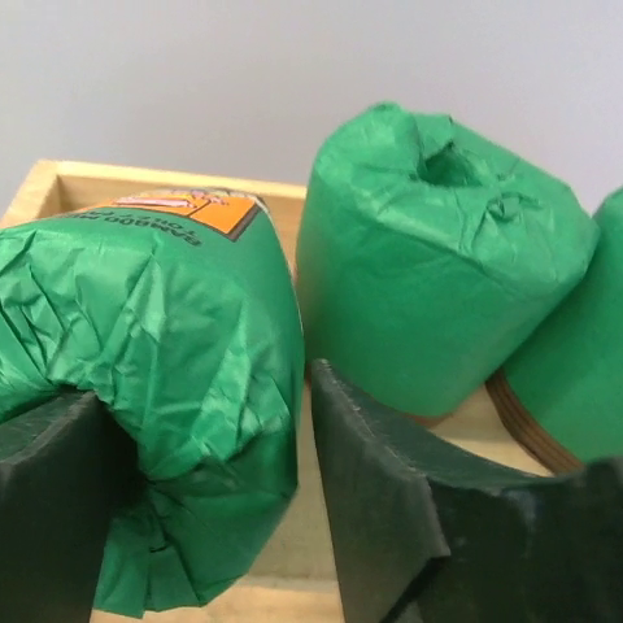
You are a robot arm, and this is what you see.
the green roll @ (570, 390) along-axis offset from fingertips	3 centimetres
left or right from the fingertips to the green-wrapped paper towel roll @ (440, 245)	right
the green roll @ (570, 390) left/right of gripper	right
gripper advance to level with the green-wrapped paper towel roll @ (440, 245)	5 centimetres
